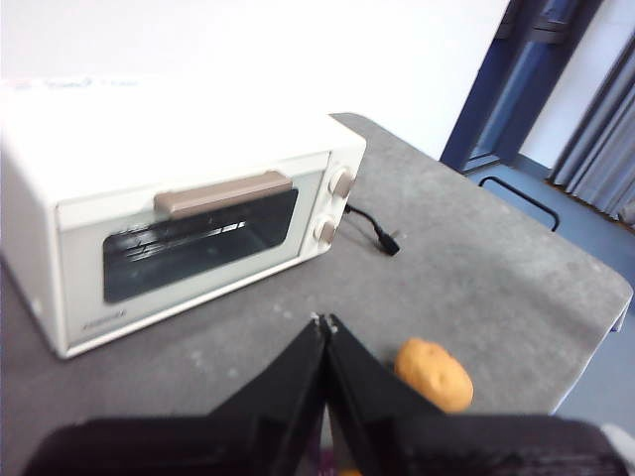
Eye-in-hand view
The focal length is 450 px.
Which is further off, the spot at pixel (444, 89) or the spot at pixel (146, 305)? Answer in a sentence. Of the spot at pixel (444, 89) and the spot at pixel (146, 305), the camera is farther from the spot at pixel (444, 89).
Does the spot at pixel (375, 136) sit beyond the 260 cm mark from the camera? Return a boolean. False
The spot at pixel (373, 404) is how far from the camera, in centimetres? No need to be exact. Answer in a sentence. In camera coordinates, the spot at pixel (373, 404) has a depth of 8 cm.
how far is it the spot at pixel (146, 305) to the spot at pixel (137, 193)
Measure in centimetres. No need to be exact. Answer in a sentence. The vector from the spot at pixel (146, 305) to the spot at pixel (137, 193) has a length of 14 cm.
